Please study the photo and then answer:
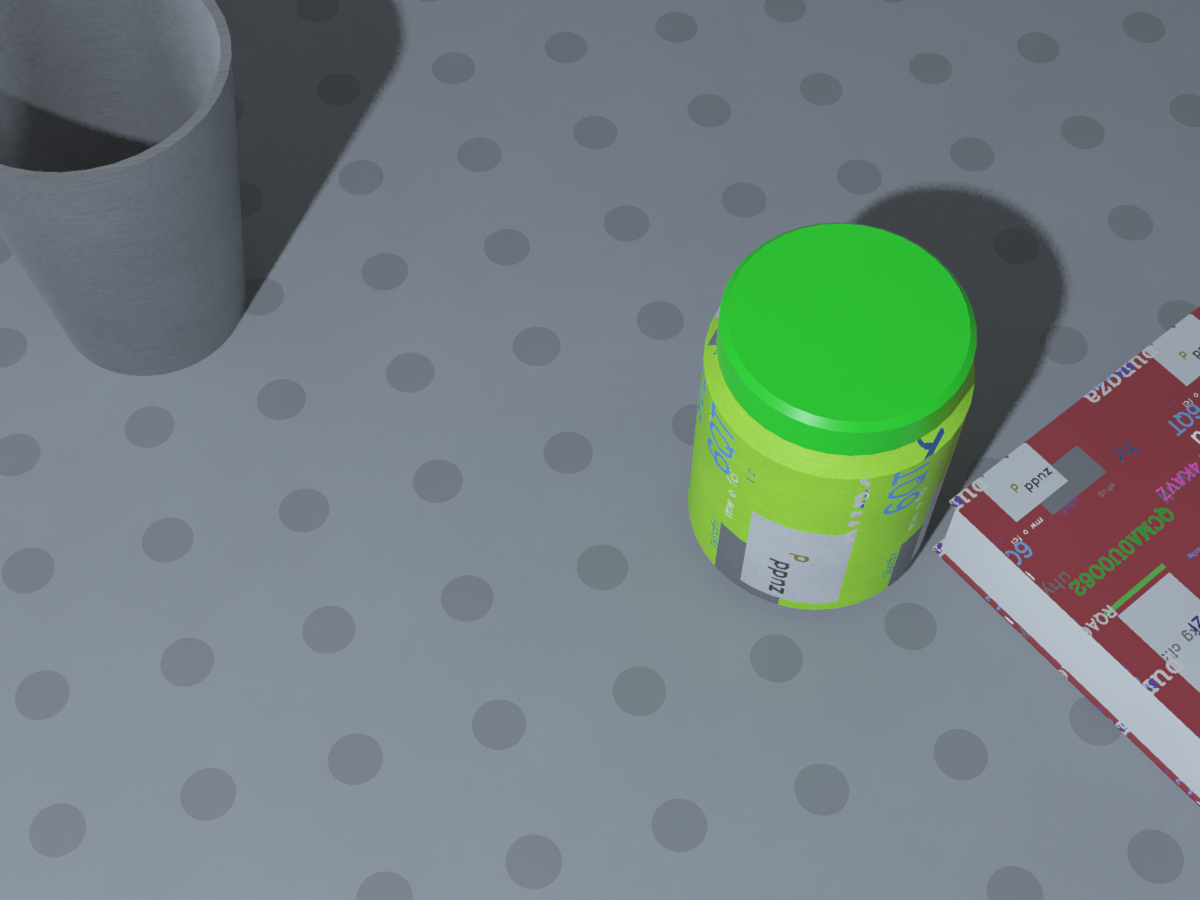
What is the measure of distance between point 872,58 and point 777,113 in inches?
1.76

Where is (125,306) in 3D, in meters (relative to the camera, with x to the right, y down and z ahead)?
(-0.141, -0.043, 0.535)

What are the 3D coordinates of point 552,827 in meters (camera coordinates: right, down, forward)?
(-0.013, 0.105, 0.500)

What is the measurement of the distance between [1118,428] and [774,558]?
0.114 meters

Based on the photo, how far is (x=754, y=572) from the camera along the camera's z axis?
0.520 meters

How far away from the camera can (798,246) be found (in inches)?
18.86

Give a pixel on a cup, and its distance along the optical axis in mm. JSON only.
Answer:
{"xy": [145, 215], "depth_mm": 498}

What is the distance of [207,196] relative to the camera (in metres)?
0.514

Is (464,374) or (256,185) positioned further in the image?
(256,185)

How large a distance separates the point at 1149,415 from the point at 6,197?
33.3cm

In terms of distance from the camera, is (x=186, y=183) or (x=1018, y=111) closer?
(x=186, y=183)

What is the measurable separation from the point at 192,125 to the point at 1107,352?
298mm

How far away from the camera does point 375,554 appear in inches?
21.39

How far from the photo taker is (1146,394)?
0.542 metres

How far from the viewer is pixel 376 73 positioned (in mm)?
644

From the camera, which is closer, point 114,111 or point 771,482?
point 771,482

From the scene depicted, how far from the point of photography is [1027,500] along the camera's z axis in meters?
0.522

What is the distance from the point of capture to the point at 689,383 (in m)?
0.577
